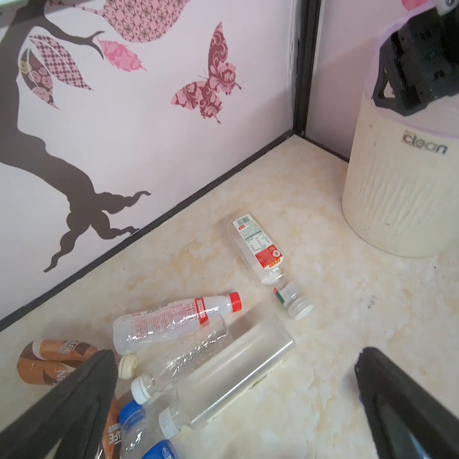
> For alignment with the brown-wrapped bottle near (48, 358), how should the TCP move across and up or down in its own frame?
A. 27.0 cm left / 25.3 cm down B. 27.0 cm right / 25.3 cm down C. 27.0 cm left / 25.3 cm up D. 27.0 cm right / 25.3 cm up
A. 27.0 cm left / 25.3 cm down
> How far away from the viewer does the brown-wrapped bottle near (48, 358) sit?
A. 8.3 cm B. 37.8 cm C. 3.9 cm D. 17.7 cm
B. 37.8 cm
